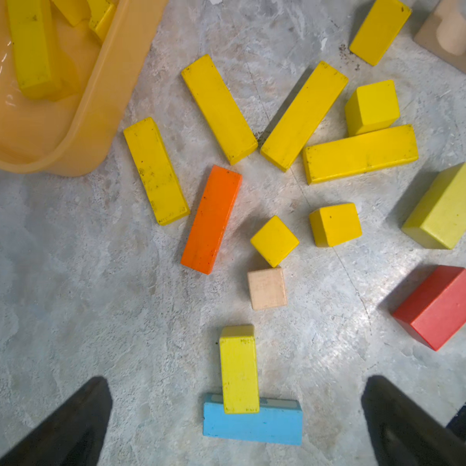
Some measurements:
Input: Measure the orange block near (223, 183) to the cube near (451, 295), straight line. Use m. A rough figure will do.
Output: Roughly 0.20 m in a straight line.
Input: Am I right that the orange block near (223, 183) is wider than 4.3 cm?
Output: no
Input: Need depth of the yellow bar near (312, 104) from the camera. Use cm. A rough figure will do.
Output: Its depth is about 23 cm.
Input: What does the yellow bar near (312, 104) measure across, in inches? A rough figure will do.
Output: 1 in or so.
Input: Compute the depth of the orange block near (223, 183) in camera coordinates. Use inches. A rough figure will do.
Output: Roughly 9 in.
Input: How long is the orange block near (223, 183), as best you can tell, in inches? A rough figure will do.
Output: It's about 3 in long.
